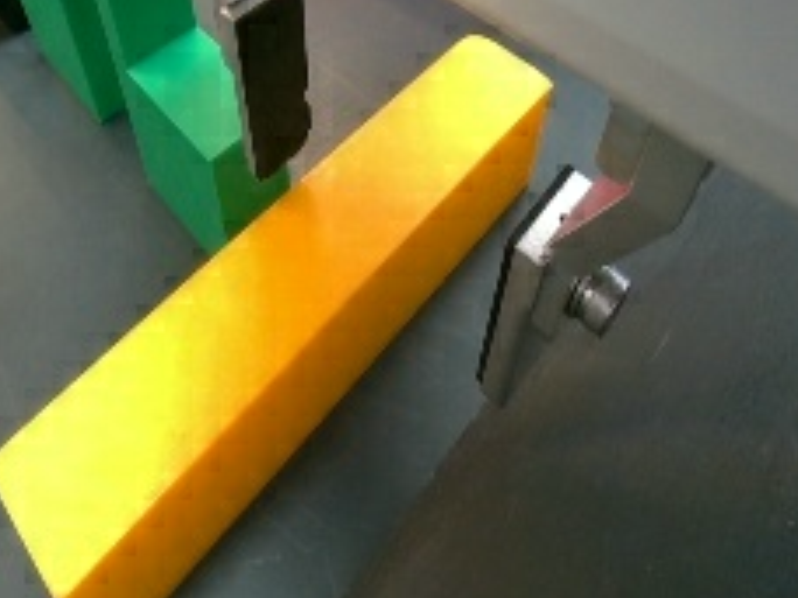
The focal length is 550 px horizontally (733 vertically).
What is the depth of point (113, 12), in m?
0.18
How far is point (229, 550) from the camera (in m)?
0.16
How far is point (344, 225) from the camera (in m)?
0.17
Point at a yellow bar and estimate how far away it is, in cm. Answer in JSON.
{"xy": [134, 470], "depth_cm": 13.3}
